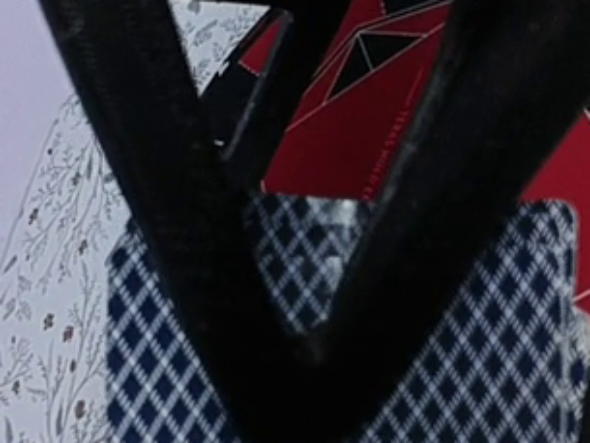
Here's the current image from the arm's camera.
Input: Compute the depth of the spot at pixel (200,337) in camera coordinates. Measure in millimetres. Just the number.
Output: 67
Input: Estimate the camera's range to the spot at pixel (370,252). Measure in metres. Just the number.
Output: 0.068
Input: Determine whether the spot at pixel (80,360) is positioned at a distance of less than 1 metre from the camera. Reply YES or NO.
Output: YES.
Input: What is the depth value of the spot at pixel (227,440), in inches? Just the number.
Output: 2.8
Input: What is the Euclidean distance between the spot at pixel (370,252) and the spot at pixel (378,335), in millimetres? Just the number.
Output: 9
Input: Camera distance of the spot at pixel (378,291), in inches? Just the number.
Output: 2.7
